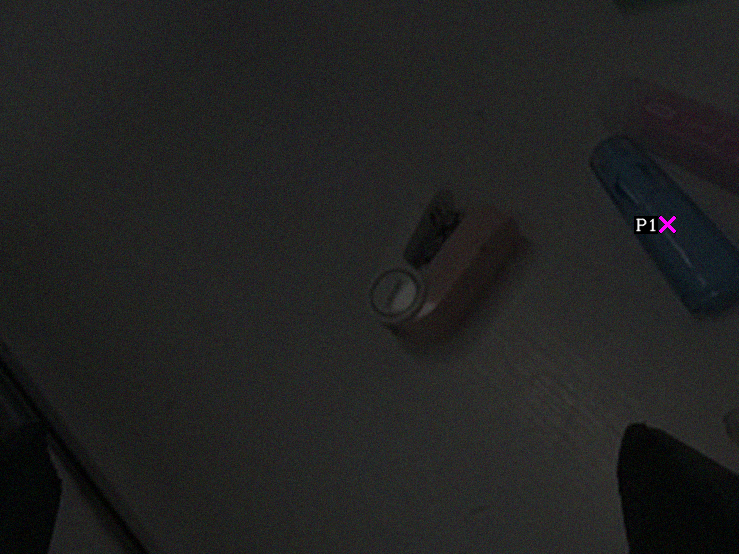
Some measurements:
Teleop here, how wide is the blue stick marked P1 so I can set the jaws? around 1.0 inches
